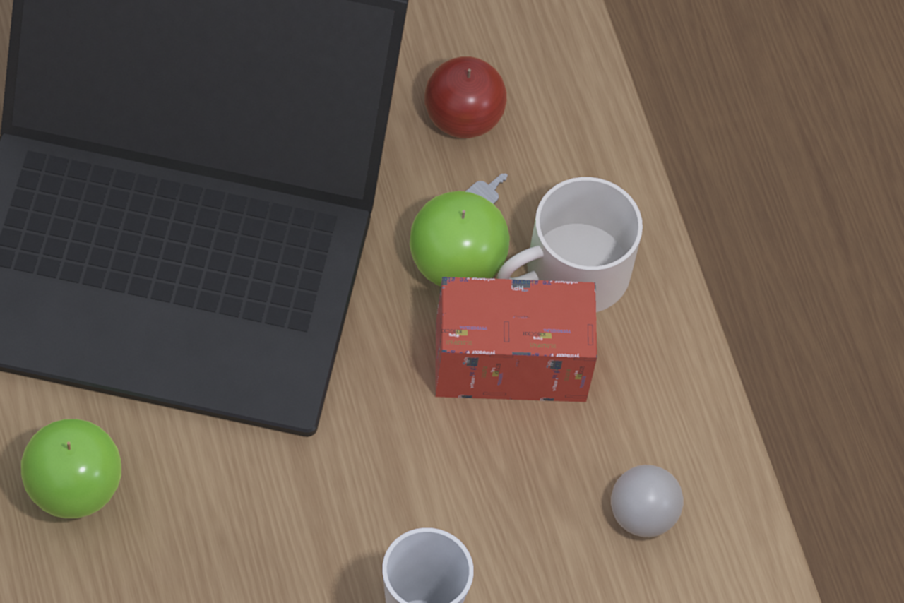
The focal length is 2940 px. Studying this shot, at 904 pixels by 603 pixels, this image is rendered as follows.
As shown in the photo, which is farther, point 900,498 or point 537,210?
point 900,498

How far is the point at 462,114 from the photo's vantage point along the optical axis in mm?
2443

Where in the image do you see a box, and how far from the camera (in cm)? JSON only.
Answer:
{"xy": [515, 339], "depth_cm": 231.3}

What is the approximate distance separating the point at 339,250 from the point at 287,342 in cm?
9.6

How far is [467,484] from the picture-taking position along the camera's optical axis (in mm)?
2338

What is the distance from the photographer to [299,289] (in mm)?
2398

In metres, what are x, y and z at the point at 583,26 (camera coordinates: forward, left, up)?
(2.554, -0.114, 0.239)

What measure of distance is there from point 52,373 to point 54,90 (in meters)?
0.244

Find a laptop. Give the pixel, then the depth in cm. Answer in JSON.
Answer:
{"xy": [191, 196], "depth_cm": 243.1}

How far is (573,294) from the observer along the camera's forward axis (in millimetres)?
2335

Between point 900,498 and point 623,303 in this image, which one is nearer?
point 623,303

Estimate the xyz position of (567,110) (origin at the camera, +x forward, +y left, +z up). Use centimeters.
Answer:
(251.2, -9.9, 16.3)

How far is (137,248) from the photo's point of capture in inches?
94.70

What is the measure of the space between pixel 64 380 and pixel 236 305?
0.152 meters

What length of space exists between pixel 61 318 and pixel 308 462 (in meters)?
0.234

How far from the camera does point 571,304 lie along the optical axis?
2.331 metres

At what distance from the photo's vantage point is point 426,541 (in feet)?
7.236

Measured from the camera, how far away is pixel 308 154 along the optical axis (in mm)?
2418
